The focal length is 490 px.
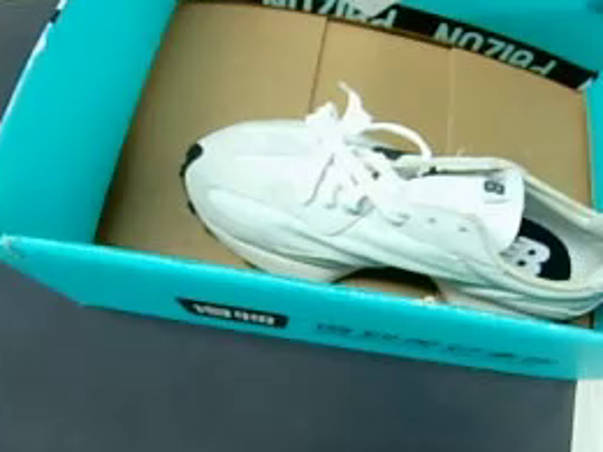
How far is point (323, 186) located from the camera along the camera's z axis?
0.276 metres

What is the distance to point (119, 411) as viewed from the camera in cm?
30.6

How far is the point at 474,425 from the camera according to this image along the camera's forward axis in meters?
0.317

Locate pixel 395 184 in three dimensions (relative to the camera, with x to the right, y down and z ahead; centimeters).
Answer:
(5.1, -2.4, 26.9)

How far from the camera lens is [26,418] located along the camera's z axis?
0.299 metres

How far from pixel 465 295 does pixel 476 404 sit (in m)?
0.091

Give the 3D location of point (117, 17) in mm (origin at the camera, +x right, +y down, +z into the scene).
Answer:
(-125, -146, 297)

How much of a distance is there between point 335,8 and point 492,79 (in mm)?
153

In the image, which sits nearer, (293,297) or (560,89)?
(293,297)

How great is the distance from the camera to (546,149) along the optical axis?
1.278ft

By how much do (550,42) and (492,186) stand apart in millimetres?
217

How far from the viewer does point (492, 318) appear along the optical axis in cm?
18.4

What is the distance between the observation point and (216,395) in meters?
0.315

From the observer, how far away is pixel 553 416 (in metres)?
0.322

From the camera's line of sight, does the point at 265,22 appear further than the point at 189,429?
Yes

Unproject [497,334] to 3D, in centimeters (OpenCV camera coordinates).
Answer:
(8.9, 4.8, 20.7)

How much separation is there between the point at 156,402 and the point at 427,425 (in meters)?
0.191

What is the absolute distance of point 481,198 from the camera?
0.821 feet

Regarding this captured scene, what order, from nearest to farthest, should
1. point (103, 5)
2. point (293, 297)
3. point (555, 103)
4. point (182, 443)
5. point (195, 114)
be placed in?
1. point (293, 297)
2. point (103, 5)
3. point (182, 443)
4. point (195, 114)
5. point (555, 103)

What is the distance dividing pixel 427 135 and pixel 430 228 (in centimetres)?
15.9

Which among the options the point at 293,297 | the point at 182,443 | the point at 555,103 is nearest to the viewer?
the point at 293,297

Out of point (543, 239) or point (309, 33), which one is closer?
point (543, 239)

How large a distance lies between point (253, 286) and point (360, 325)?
0.070 meters
